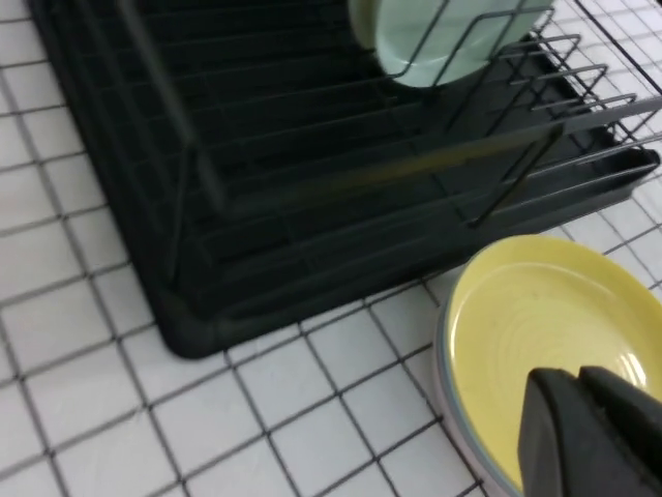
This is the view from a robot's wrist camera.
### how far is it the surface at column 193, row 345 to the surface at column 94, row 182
12.5 cm

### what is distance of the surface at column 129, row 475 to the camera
30.1 cm

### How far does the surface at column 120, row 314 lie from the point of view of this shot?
34.3 cm

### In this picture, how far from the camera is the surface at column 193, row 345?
33.3 cm

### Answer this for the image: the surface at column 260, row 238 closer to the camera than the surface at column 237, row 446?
no

